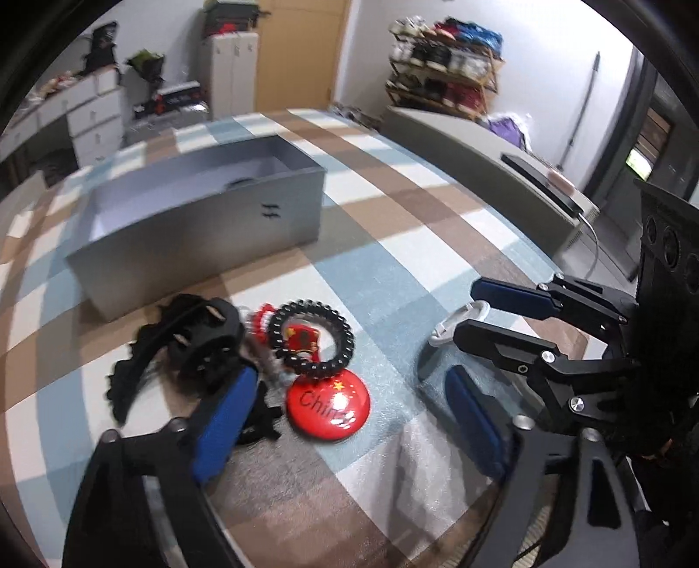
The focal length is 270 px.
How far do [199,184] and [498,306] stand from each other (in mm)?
257

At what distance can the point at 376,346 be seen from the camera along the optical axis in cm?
16.2

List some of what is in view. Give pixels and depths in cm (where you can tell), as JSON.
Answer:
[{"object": "red badge", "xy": [328, 404], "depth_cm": 12.6}, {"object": "black bead bracelet", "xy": [313, 337]}]

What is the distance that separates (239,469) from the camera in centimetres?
10.4

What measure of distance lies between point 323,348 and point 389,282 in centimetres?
7.4

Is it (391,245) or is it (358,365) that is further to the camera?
(391,245)

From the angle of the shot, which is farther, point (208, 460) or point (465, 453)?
point (465, 453)

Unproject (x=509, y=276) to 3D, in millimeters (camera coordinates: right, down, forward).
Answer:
(157, -22, 231)

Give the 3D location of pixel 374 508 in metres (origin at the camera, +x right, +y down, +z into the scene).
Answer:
(0.012, 0.103, 0.102)

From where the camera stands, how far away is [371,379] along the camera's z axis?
5.80 inches

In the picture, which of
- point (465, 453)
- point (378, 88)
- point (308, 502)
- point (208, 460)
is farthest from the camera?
point (378, 88)

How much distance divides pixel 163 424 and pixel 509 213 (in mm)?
459

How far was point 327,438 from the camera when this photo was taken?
0.381 feet

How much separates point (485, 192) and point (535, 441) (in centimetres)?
40.3

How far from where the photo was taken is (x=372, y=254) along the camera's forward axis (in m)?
0.214

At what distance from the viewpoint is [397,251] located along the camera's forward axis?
0.729 ft

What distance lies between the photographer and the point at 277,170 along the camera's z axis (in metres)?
0.225

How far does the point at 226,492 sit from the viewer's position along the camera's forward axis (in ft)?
0.310
